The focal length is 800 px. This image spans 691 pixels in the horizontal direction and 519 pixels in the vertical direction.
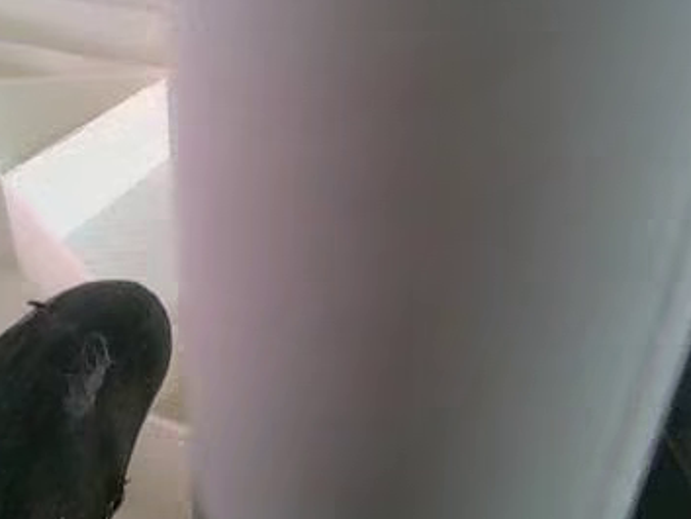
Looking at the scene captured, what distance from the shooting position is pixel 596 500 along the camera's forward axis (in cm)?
6.2

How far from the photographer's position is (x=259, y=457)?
0.062m

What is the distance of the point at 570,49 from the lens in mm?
44

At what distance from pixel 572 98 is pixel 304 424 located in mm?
29

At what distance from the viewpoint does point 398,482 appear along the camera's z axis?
0.190ft

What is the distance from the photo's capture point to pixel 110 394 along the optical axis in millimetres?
78

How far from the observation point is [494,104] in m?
0.044

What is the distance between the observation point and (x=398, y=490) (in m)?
0.058

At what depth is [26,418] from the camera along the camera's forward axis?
0.068 metres

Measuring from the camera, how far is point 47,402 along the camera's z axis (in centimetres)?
7.0

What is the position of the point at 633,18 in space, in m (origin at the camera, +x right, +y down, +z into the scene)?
(0.016, -0.013, 0.044)

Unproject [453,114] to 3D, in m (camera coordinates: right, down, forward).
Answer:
(0.006, -0.008, 0.044)

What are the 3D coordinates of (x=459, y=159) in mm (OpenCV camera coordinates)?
(7, -6, 46)
